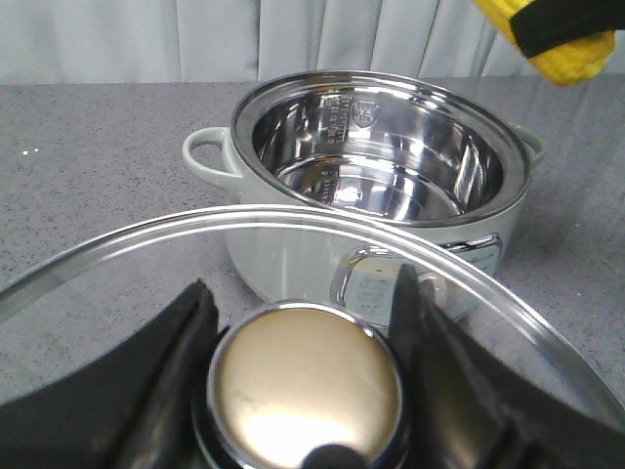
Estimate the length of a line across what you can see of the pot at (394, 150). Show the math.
Physical size ≈ 22.3 cm
Edges: (233, 115), (523, 197)
Size in the image = √((523 - 233)² + (197 - 115)²) = 301 px
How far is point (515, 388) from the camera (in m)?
0.077
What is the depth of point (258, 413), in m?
0.087
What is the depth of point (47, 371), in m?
0.337
